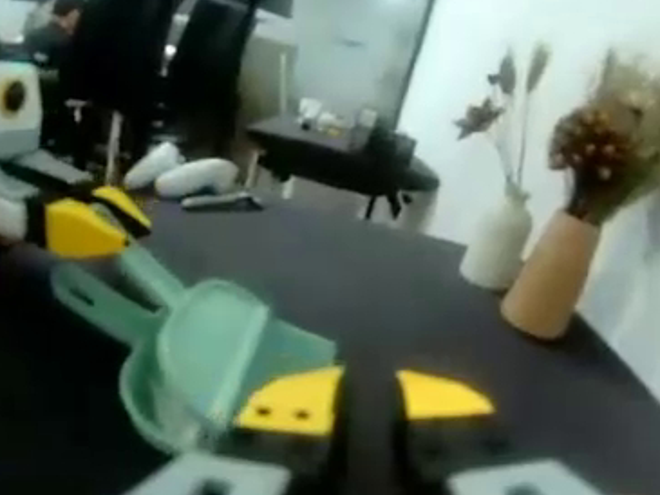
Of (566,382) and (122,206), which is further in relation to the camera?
(566,382)

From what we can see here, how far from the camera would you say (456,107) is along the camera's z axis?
1.255 m

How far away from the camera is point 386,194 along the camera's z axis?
127.4 cm

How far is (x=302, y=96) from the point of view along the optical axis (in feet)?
7.690

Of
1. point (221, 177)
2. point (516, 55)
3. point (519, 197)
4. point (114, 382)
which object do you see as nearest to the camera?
point (114, 382)

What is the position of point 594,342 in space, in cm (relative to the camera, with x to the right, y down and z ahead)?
(32.4, 13.4, 38.5)

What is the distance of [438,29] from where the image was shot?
1746mm

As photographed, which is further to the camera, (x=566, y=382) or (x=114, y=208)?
(x=566, y=382)

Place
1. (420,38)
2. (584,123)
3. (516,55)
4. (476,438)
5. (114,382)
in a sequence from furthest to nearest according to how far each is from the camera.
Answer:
(420,38) → (516,55) → (584,123) → (114,382) → (476,438)

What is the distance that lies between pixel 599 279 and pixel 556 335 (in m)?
0.145

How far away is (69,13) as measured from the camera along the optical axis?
1345 millimetres

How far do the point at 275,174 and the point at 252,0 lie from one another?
0.600m

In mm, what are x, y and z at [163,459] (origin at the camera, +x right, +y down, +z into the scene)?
(-89, 114, 164)

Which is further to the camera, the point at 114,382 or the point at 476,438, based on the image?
the point at 114,382

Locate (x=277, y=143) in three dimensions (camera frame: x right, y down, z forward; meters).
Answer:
(-0.177, -0.339, 1.216)

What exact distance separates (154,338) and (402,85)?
7.784ft

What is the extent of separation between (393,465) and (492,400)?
0.380 ft

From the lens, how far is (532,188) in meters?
0.666

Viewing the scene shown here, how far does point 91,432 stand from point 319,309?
0.227m

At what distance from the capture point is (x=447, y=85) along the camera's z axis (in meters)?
1.413

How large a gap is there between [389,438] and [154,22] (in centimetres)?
71.4

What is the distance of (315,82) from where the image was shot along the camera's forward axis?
230.0 centimetres

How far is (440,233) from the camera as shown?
46.11 inches
